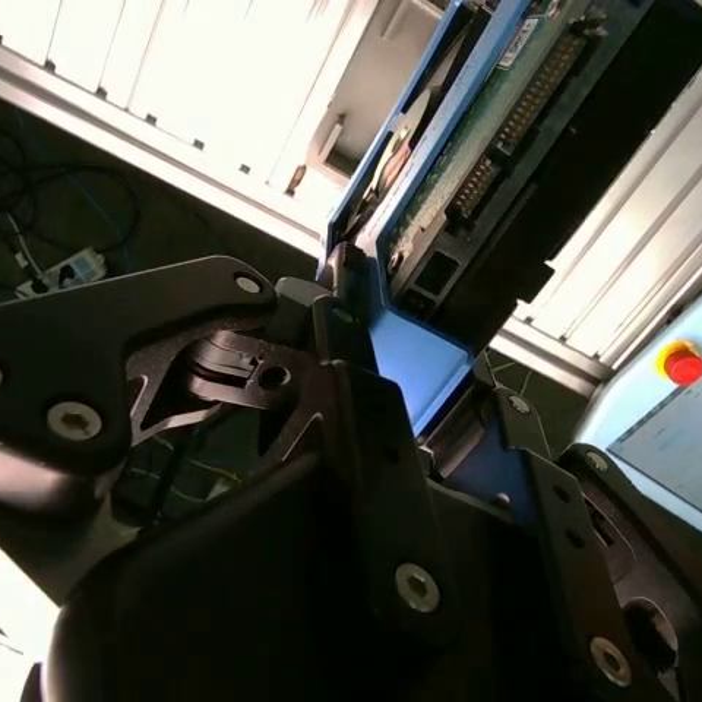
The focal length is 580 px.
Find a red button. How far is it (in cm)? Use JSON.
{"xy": [683, 366], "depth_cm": 48.1}
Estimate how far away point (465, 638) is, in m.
0.07
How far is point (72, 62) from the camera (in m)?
0.42
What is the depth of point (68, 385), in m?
0.07
